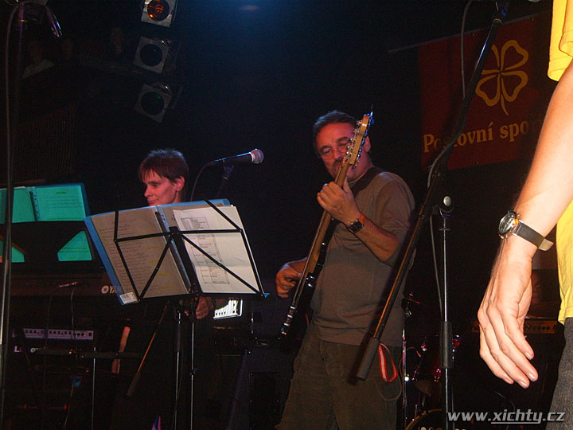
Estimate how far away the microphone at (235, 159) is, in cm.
310.0
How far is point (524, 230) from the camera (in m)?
1.259
